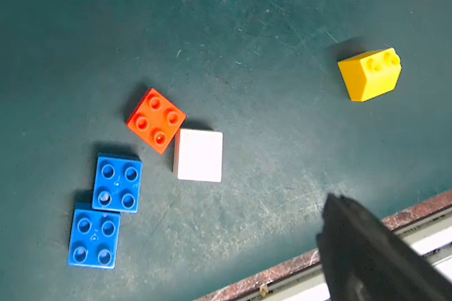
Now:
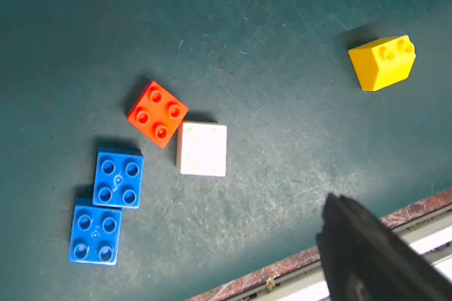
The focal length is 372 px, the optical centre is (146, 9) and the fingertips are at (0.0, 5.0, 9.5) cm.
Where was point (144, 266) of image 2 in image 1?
[140, 270]
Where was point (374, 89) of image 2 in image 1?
[362, 100]
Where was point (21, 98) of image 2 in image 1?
[23, 103]
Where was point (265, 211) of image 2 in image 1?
[259, 217]
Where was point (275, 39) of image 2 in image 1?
[268, 50]
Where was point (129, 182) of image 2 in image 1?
[128, 187]
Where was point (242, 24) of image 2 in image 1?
[238, 35]
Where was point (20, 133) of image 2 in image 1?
[21, 137]
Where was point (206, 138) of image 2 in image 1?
[203, 144]
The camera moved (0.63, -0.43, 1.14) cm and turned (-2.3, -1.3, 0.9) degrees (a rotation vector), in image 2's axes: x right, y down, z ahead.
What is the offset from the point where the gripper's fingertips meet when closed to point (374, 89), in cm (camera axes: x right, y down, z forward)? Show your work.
Match in image 1: (362, 100)
Lens distortion: small
Without the rotation = (362, 100) rotated by (2.3, 1.3, -0.9) degrees = (373, 82)
Parallax in y = 82 - 89 = -7 px, too small to triangulate
Estimated depth: about 27.9 cm
Right of the camera: about 17.2 cm
Down from the camera: about 5.7 cm
Offset = (right, down, depth) - fingertips = (17.2, 5.7, 27.9) - (0.0, 5.0, 9.5) = (17.2, 0.7, 18.4) cm
Is that point where the fingertips would close? no
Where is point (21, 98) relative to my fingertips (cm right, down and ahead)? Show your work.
Match in image 1: (23, 103)
Lens distortion: small
Without the rotation = (23, 103) rotated by (2.3, 1.3, -0.9) degrees = (35, 88)
Parallax in x = 35 - 21 = 14 px
Pixels from centre = 35 - 146 = -111 px
Depth = (focal length * move right - pixels from centre * move ahead) / parallax = (372 * 0.63 - (-111) * 1.14) / 14 = (234.36 - (-126.54)) / 14 = 360.9 / 14 = 25.8 cm
Right of the camera: about -8.7 cm
Down from the camera: about 5.8 cm
Offset = (right, down, depth) - fingertips = (-8.7, 5.8, 25.8) - (0.0, 5.0, 9.5) = (-8.7, 0.8, 16.3) cm
Is that point where the fingertips would close? no
